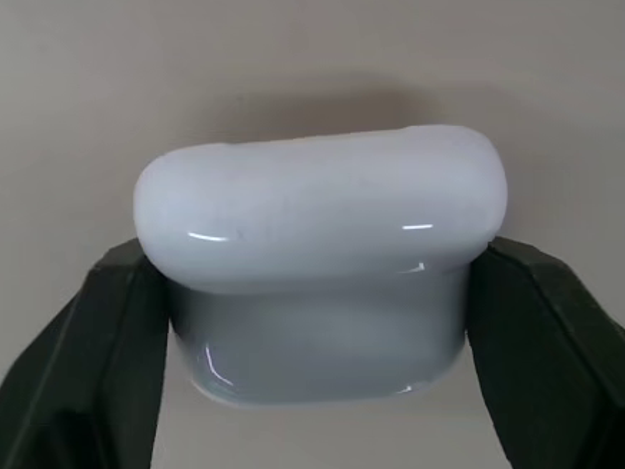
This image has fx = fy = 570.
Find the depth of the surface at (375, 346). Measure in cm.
9.0 cm
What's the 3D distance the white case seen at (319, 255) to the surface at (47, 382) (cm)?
3.7 cm
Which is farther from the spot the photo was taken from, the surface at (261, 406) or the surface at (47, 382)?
the surface at (261, 406)
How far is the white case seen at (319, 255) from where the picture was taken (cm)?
7.7 cm
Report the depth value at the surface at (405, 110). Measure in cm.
9.1 cm
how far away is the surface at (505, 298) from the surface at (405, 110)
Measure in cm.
3.3 cm
